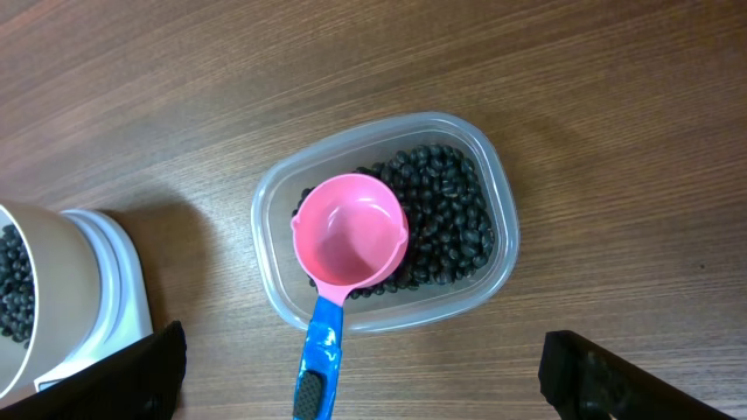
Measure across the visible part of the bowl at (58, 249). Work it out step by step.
Physical size ~ 12.6 cm
Opposite edges: (50, 211), (50, 369)
Size in pixels = 369 - 211 = 158 px
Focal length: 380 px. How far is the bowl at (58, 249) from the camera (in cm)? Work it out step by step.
Distance = focal length * physical size / size in pixels = 380 * 12.6 / 158 = 30.3 cm
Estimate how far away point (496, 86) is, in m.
0.28
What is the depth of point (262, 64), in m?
0.34
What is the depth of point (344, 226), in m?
0.27
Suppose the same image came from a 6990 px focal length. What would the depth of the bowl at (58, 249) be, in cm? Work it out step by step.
Distance = focal length * physical size / size in pixels = 6990 * 12.6 / 158 = 557.4 cm
